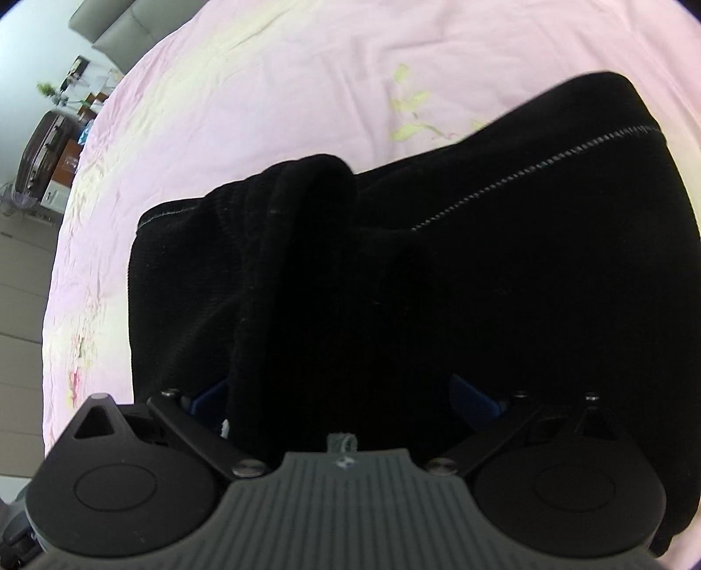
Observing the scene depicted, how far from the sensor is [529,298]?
0.400 ft

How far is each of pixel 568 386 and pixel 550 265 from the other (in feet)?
0.169

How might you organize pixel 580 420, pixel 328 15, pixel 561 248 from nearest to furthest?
pixel 580 420 → pixel 561 248 → pixel 328 15

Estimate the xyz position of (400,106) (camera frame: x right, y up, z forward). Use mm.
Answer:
(39, 139, 212)

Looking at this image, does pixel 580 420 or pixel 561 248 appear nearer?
pixel 580 420

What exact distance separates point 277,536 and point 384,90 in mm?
273

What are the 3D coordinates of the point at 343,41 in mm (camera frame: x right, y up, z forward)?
(-4, 253, 256)

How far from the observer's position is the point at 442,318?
0.456ft

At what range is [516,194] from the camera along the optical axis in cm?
12.1

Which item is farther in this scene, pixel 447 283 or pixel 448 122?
pixel 448 122

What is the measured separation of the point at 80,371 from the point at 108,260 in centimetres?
21.1

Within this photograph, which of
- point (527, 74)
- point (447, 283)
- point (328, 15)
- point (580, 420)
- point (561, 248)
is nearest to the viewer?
point (580, 420)

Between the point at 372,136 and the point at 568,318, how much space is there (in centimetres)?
18.0

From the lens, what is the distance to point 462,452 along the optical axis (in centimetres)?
6.2

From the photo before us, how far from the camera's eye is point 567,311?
0.113m

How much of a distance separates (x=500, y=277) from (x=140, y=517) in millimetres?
142

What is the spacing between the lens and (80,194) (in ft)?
2.257

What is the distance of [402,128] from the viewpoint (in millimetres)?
207

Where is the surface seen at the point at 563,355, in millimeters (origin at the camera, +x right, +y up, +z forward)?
(91, -26, 113)

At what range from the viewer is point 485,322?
13.1 cm

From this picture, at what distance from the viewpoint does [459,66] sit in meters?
0.192

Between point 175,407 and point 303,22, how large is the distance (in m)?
0.440

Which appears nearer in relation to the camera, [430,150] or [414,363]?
[414,363]
